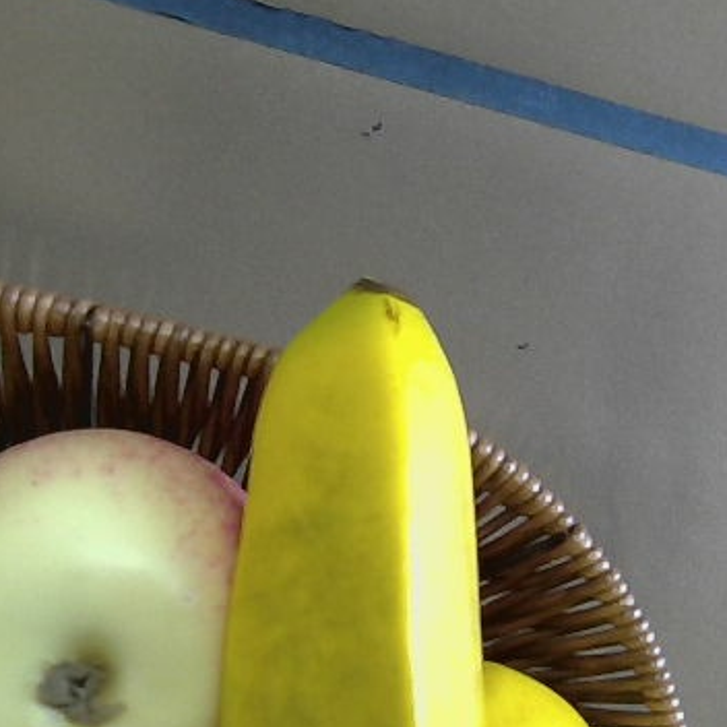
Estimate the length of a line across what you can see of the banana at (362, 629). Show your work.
Real span ≈ 4.0 cm
Endpoints: (228, 639), (477, 621)
Span in the image = sqrt((477 - 228)^2 + (639 - 621)^2) = 250 px
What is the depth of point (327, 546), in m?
0.148
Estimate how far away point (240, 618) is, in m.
0.155
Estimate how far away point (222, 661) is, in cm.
16.0
